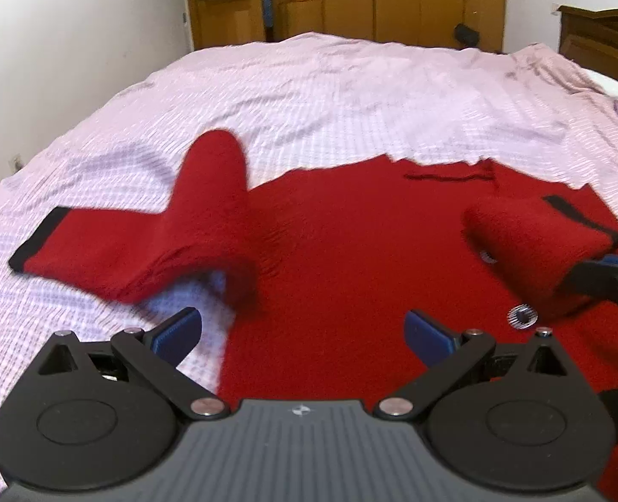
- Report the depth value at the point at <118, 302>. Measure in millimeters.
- The point at <118, 302> appears at a camera distance of 222 mm.
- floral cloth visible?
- no
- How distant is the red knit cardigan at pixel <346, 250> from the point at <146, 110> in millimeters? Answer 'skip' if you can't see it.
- The point at <146, 110> and the red knit cardigan at pixel <346, 250> are 610 mm apart.
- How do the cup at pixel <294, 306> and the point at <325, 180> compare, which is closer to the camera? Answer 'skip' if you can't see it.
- skip
